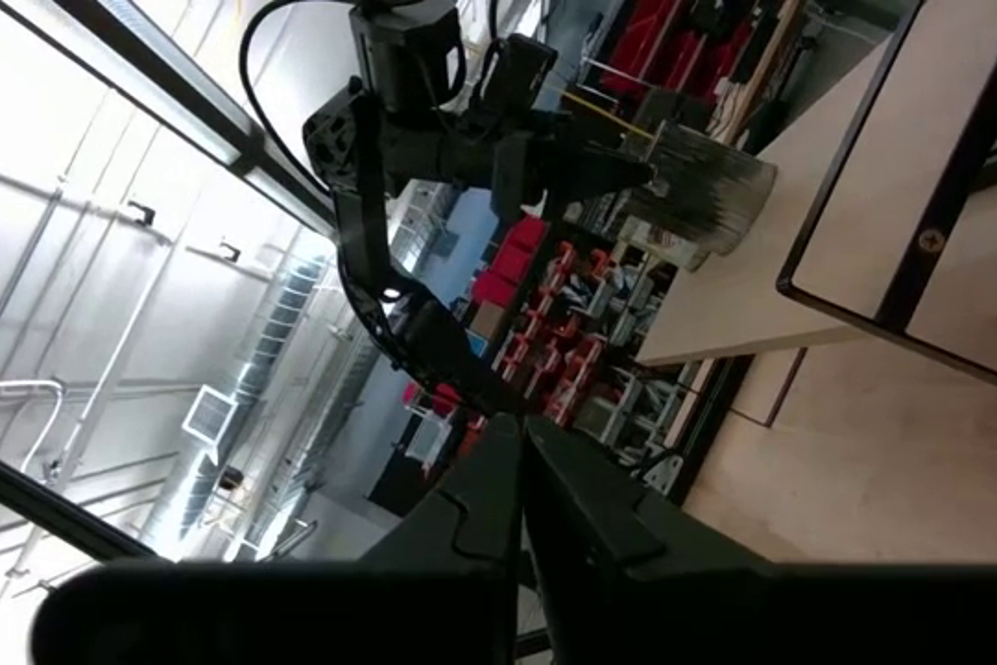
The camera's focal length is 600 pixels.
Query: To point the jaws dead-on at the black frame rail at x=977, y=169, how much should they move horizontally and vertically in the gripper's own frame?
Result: right 0.178 m, up 0.038 m
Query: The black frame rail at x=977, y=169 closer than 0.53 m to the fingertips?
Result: yes
